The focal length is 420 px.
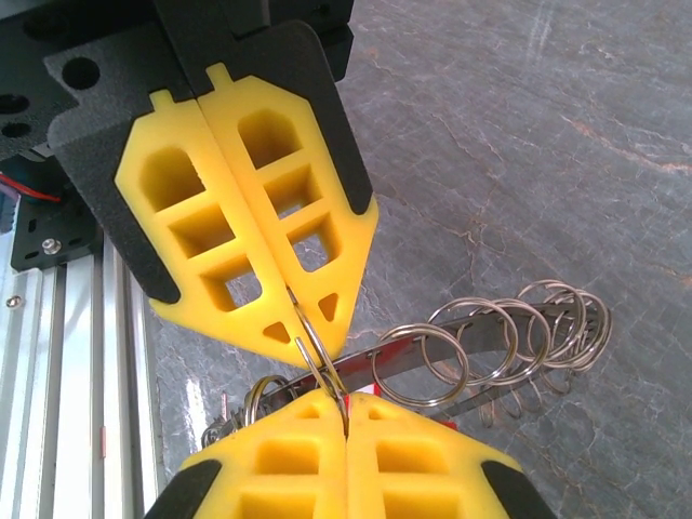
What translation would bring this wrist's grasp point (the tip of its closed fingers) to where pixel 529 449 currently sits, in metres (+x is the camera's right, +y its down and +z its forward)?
(0.099, 0.072, 0.139)

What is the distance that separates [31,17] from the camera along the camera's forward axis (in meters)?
0.075

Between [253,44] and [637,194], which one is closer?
[253,44]

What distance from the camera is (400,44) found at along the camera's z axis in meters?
0.482

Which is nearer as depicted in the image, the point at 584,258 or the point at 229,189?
the point at 229,189

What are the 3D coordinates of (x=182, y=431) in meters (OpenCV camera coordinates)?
(-0.103, 0.107, 0.256)

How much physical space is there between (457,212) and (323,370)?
0.259m

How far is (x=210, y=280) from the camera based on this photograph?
0.292 feet

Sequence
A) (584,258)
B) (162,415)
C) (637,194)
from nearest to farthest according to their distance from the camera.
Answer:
(162,415) → (584,258) → (637,194)

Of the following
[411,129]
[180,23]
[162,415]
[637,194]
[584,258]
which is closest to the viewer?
[180,23]

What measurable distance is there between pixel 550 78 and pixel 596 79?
1.67 inches

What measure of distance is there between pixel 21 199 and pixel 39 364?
17.1cm

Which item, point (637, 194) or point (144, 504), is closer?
point (144, 504)

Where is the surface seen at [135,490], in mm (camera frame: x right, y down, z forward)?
(-125, 136, 243)

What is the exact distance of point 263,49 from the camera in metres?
0.082

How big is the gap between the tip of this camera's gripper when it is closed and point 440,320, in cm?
19.8

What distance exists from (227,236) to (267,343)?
0.084 feet

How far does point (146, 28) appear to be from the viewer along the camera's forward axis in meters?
0.078

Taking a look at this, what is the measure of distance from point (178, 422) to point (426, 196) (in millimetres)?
243

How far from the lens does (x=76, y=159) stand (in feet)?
0.251

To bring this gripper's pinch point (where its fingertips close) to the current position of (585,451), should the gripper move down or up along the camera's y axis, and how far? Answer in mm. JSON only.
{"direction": "down", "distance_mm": 72}

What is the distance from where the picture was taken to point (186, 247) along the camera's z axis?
86 mm

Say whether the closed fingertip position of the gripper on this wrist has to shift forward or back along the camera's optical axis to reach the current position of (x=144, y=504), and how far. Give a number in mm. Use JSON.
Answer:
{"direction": "forward", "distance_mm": 146}

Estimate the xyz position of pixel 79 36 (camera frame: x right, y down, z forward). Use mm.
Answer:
(-49, -40, 76)

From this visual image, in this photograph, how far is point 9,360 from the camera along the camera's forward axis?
11.62 inches

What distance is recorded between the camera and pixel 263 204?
0.285 ft

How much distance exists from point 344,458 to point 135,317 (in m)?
0.290
